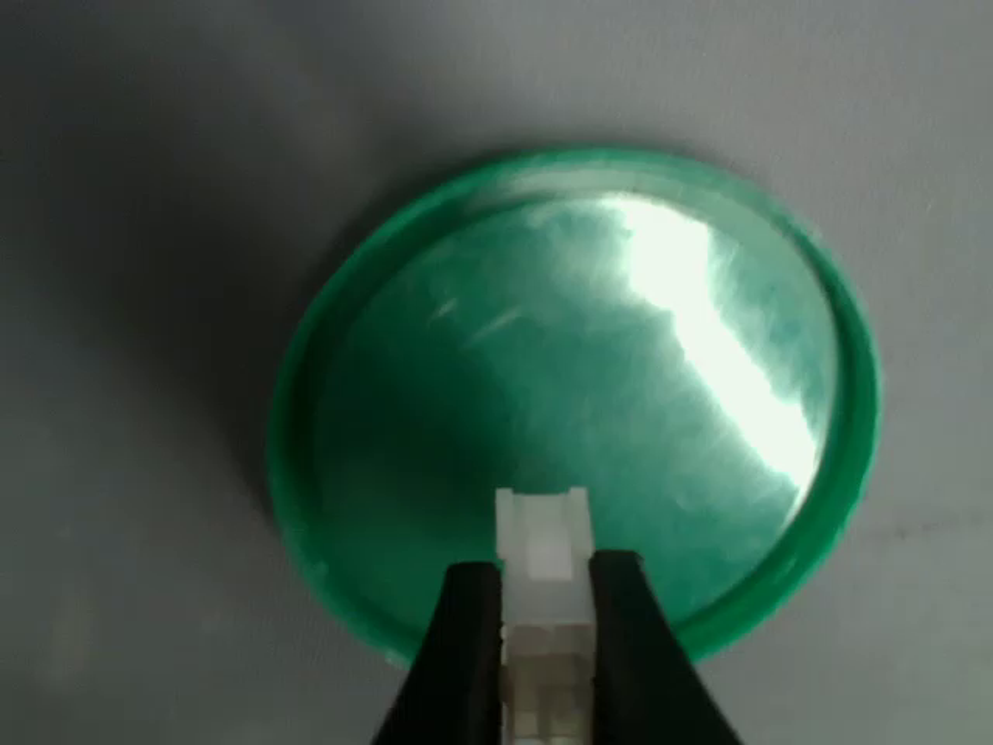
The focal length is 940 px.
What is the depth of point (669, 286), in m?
0.12
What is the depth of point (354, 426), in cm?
13.1
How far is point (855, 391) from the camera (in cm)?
13.2
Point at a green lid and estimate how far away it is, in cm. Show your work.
Pixel: (608, 322)
Edge pixels: (274, 407), (879, 398)
Span in the image = √((879 - 274)² + (407 - 398)²) = 605 px
Actual span ≈ 8.3 cm
Depth = focal length × actual span / span in the image = 940 × 8.3 / 605 = 12.9 cm
